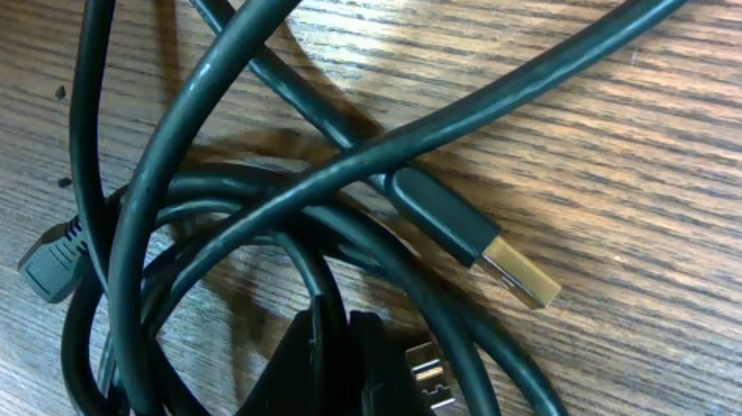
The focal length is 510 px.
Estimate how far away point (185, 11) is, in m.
0.109
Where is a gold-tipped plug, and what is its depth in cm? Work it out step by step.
Location: (504, 261)
Edges: (486, 247), (550, 301)
Size in the image = √((550 - 486)² + (301 - 247)²) = 84 px
Real size ≈ 1.5 cm
Distance from the camera = focal length × real size / size in the image = 510 × 1.5 / 84 = 9.1 cm
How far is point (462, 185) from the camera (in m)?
0.094
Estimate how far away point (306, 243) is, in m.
0.103
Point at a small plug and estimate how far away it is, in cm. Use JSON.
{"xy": [55, 263], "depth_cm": 12.2}
